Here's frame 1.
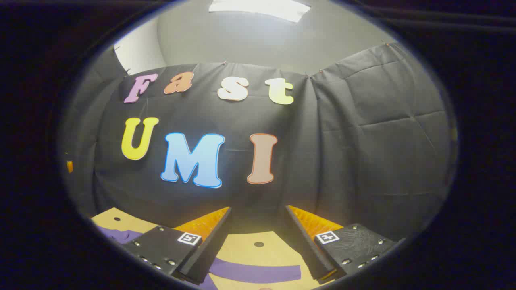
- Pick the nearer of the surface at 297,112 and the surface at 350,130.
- That would be the surface at 350,130.
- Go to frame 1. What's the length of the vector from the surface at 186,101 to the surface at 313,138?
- Roughly 83.6 centimetres in a straight line.
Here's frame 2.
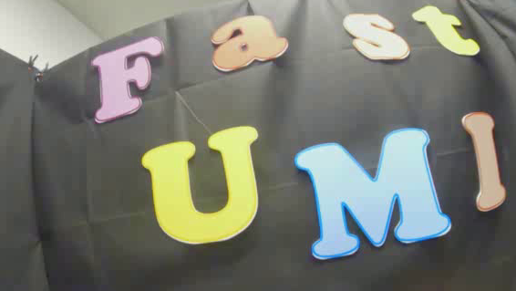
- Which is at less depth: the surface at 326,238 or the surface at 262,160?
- The surface at 326,238 is nearer the lens.
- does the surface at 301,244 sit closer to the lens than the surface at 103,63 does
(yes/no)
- Yes.
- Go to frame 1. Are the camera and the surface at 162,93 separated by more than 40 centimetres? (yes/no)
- Yes.
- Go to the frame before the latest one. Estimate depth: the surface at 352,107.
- 57.0 centimetres or so.
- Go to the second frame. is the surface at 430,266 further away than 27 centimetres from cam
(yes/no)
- Yes.
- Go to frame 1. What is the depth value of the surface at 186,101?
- 66.5 centimetres from the camera.
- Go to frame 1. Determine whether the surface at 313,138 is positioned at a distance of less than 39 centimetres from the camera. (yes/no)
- No.
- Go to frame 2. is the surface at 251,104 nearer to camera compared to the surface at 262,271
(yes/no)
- No.
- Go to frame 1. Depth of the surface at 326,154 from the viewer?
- The surface at 326,154 sits about 70.0 centimetres away.
